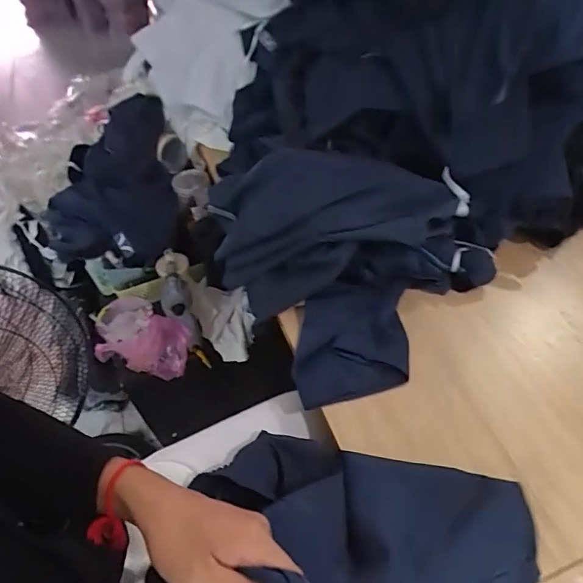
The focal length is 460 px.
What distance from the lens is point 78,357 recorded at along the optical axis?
1.439 metres

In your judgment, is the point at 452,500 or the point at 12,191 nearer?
the point at 452,500

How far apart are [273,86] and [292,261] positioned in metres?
0.399

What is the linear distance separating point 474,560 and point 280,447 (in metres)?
0.247

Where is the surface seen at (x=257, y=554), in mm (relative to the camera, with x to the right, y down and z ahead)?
(-26, 197, 343)

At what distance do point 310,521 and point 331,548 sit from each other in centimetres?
3.3

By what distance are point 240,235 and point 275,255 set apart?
0.122 metres

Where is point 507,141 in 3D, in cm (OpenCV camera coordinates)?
(32.2, -22.3, 68.1)

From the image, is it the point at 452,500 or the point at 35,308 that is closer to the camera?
the point at 452,500

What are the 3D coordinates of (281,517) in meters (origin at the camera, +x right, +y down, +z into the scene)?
(-0.011, 0.238, 0.483)

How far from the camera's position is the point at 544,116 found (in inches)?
26.61

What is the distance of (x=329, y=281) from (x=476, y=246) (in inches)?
9.03

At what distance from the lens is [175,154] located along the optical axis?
127.3 cm

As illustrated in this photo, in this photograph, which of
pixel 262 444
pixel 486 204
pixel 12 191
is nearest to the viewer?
pixel 262 444

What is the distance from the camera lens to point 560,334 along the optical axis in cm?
64.9

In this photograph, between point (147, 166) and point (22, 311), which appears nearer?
point (147, 166)

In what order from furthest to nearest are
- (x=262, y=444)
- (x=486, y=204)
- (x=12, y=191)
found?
(x=12, y=191) → (x=486, y=204) → (x=262, y=444)

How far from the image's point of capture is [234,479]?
0.541 metres

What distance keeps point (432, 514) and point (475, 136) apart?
19.95 inches

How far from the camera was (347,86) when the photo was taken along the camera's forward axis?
0.703 metres

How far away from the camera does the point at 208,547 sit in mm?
341

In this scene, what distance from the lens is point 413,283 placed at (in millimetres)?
689

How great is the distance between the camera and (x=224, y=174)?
36.25 inches
